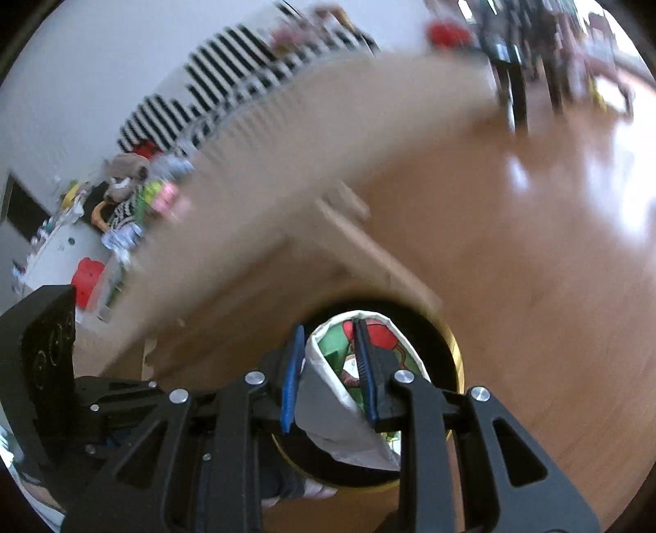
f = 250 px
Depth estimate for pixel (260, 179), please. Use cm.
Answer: 20.9
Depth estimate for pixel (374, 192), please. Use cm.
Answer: 86.6
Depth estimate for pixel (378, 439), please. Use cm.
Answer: 7.8
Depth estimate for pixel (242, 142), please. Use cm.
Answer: 33.8
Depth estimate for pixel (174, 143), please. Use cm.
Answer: 120.5
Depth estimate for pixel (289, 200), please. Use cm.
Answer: 16.4
